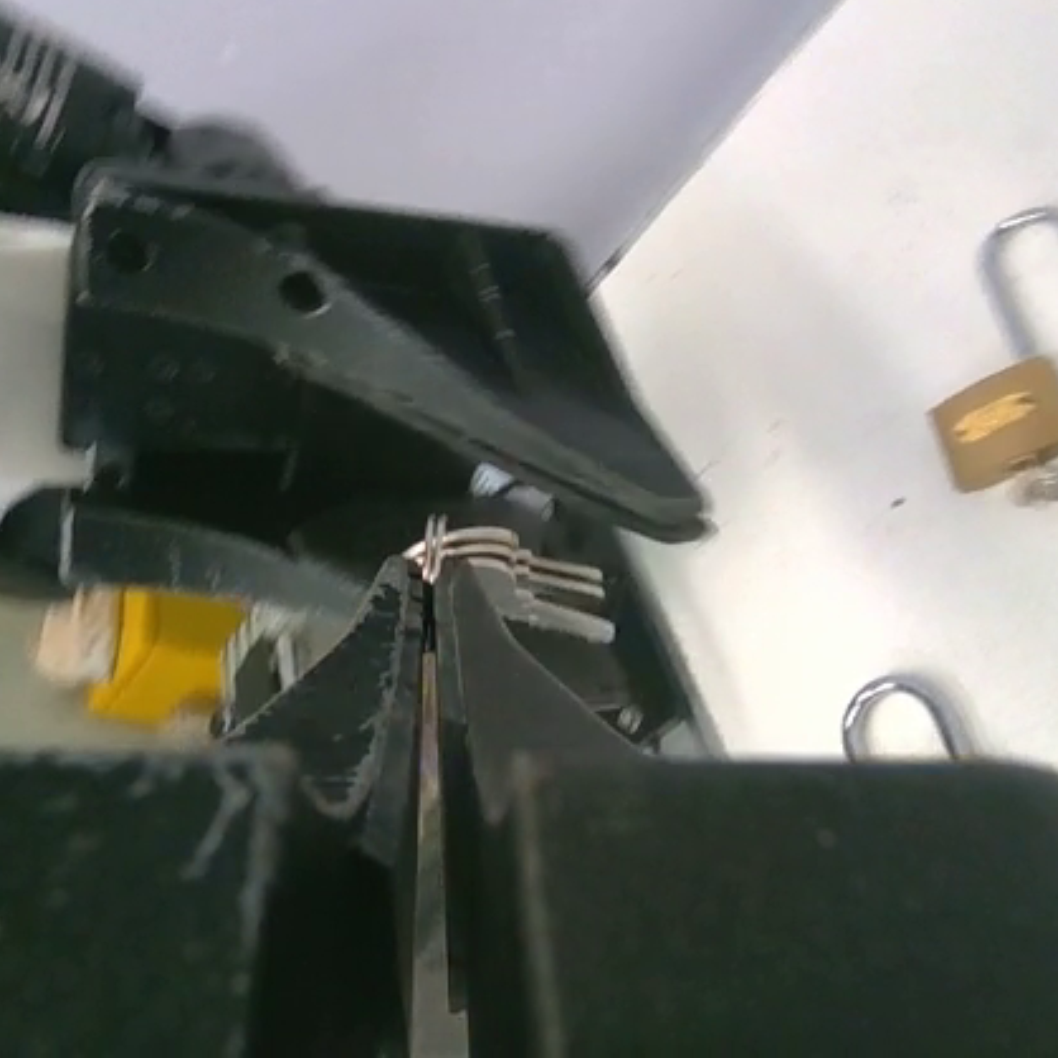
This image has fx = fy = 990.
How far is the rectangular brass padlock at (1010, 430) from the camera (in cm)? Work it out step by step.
True size ≈ 4.7 cm
Endpoints: (985, 377), (1027, 466)
Apparent size = sqrt((1027 - 985)^2 + (466 - 377)^2) = 98 px
Distance from the camera = focal length * true size / apparent size = 990 * 4.7 / 98 = 47.5 cm
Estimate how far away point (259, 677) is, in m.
0.995
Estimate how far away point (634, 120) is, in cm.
76.6
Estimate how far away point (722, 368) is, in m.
0.629
